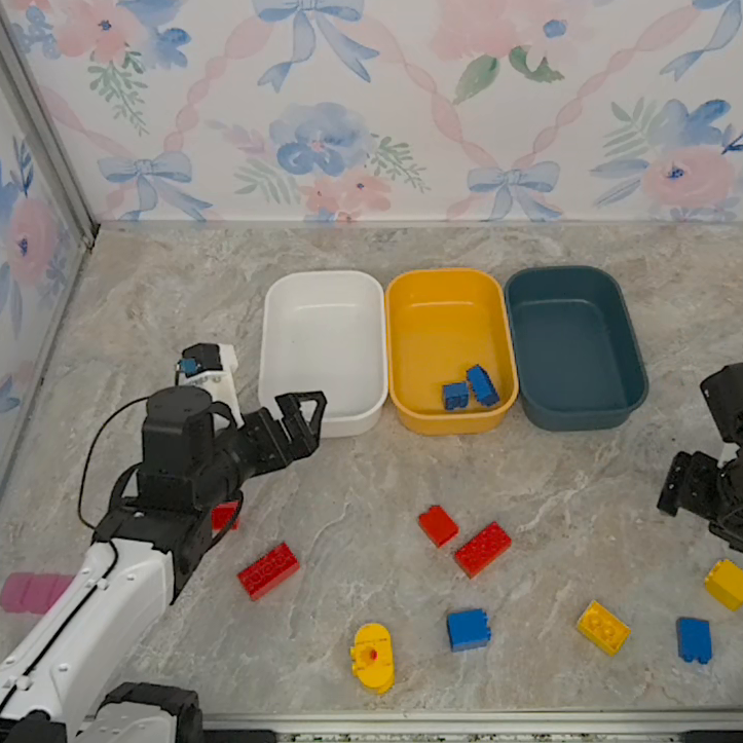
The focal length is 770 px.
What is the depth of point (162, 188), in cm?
121.2
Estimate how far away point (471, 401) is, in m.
1.012
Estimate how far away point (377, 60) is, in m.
1.045
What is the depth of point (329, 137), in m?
1.141
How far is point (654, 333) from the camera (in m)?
1.107
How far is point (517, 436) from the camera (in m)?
1.000
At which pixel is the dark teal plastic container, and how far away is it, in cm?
(580, 359), 106.6 cm
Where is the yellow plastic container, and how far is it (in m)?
(450, 354), 1.060 m
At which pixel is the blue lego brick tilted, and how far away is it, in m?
(484, 391), 1.002 m
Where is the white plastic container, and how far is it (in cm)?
(309, 319), 114.2 cm
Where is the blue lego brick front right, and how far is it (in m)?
(694, 633), 0.842 m
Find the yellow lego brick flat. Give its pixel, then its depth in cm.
(606, 631), 83.2 cm
